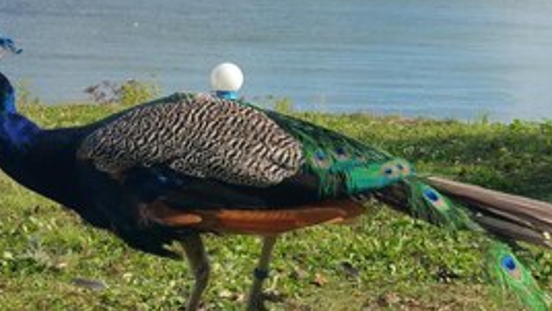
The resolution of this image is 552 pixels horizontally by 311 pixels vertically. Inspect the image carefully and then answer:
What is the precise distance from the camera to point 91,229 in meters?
7.63

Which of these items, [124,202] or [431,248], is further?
[431,248]

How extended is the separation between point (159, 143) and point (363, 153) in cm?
92

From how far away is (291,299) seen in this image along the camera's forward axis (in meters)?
6.18

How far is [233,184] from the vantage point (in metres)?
4.87

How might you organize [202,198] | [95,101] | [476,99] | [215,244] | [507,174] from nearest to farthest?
[202,198] < [215,244] < [507,174] < [95,101] < [476,99]

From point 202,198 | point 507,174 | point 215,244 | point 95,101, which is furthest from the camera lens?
point 95,101

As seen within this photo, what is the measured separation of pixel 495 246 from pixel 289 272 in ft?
6.26

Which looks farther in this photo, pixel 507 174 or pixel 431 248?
pixel 507 174

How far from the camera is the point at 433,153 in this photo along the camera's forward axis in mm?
10297

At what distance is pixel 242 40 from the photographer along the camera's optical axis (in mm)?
37660

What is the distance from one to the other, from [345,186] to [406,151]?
18.3 ft

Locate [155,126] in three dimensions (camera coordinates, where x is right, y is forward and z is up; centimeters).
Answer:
(-54, 502, 13)

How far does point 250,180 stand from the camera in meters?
4.85

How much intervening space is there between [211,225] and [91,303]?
144 cm

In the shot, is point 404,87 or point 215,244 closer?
point 215,244

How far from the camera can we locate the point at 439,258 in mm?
6917

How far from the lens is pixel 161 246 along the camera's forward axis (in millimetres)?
5186

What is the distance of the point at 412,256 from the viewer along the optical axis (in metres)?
7.04

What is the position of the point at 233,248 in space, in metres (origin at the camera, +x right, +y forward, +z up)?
(-0.27, 7.27, -0.60)

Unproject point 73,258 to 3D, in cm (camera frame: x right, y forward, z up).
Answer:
(-125, 703, -63)

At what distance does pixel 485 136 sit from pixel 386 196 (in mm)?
6278

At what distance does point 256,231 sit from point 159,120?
675 mm
